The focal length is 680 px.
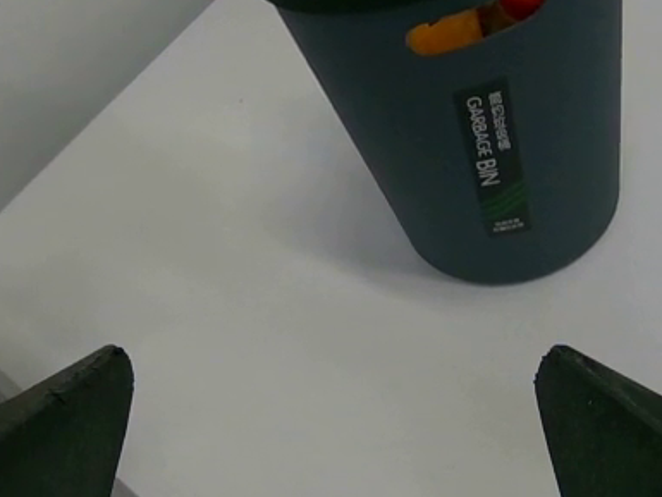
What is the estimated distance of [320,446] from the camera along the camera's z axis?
42.6 cm

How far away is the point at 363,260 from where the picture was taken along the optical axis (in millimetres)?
504

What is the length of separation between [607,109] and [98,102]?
0.662 m

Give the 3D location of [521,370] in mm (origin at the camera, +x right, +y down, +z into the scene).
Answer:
(116, 75, 408)

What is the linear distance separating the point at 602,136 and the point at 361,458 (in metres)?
0.236

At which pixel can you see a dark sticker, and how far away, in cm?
(492,160), 35.2 cm

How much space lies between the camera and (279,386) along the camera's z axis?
464 mm

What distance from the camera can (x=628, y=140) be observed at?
1.587 ft

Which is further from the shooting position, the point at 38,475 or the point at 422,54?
the point at 422,54

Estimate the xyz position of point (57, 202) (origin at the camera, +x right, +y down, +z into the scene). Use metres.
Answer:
(-0.279, -0.047, 0.696)

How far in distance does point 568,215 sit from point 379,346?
14.9cm

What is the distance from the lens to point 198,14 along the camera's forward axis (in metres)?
0.911

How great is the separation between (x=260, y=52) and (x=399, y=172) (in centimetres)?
40.0

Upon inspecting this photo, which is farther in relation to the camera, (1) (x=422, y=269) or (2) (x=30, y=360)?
(2) (x=30, y=360)

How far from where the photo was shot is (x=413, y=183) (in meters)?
0.382

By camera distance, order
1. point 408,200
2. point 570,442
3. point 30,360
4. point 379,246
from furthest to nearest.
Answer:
point 30,360
point 379,246
point 408,200
point 570,442

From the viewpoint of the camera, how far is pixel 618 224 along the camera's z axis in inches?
17.54

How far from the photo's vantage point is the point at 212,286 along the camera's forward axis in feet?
1.784
